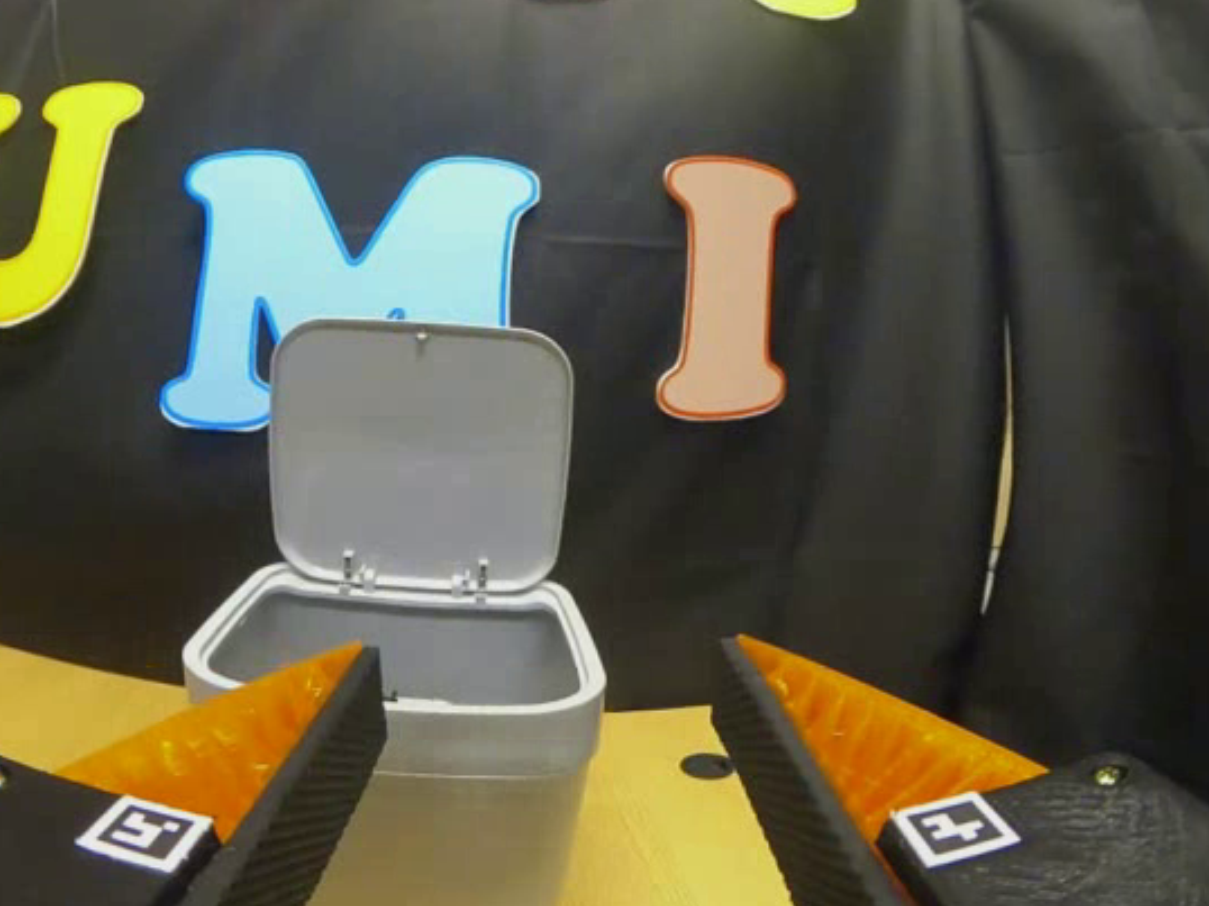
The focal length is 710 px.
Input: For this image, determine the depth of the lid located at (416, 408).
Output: 460mm or so.
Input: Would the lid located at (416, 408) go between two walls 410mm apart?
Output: yes
